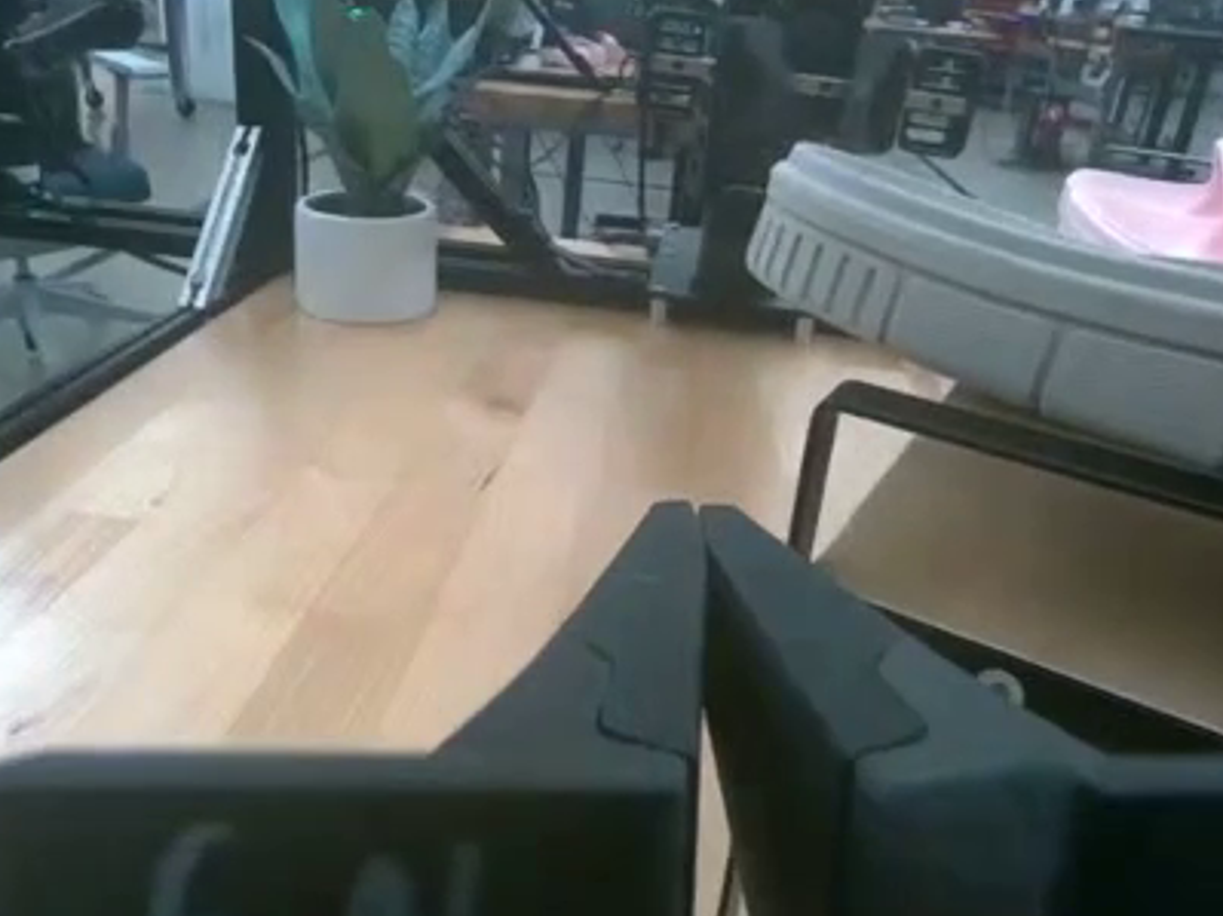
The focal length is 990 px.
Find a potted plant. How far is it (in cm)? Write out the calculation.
Location: (372, 71)
Edges: (308, 314), (381, 20)
Span in the image = sqrt((381 - 308)^2 + (314 - 20)^2) = 303 px
Physical span: about 20.5 cm
Depth = focal length * physical span / span in the image = 990 * 20.5 / 303 = 67.0 cm
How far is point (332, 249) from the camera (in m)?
0.67
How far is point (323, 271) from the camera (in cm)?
67.6
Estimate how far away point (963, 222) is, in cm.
15.1
